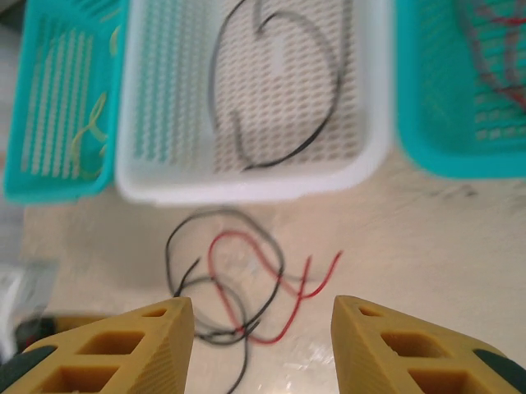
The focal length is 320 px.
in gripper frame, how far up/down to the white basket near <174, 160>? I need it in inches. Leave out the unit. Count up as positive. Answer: -2.3
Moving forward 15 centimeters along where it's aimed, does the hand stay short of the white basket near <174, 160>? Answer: Yep
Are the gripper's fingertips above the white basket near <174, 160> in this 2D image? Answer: Nope
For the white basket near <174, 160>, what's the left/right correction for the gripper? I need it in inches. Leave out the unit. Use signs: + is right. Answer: -4.0
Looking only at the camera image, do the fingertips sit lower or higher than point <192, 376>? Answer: Higher
